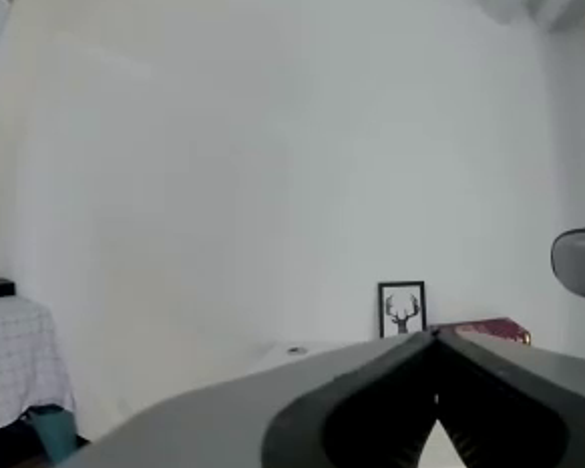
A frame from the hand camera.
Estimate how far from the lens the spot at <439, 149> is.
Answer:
Approximately 0.902 meters.
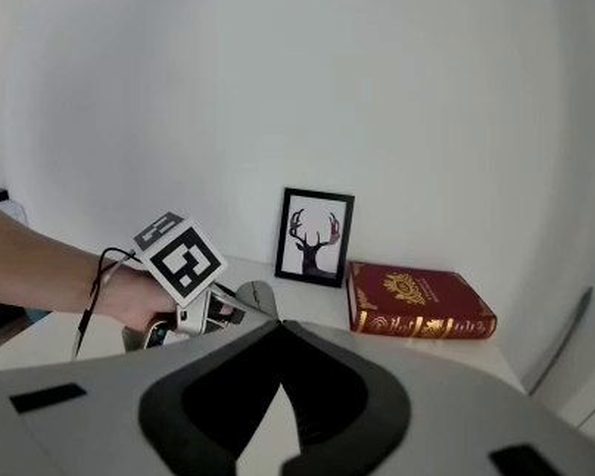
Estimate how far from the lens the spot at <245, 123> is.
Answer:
Approximately 0.444 meters.
